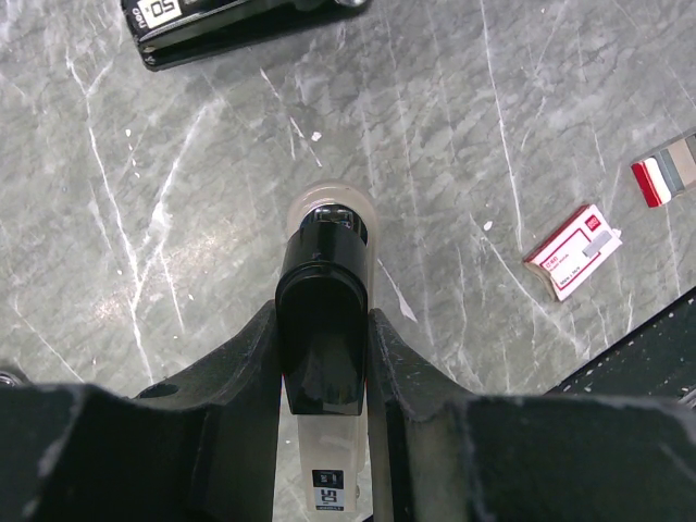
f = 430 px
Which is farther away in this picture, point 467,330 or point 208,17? point 467,330
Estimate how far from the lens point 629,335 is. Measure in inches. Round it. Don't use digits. thirteen inches
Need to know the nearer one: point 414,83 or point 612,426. point 612,426
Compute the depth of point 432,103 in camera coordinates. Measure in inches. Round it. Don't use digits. twelve inches
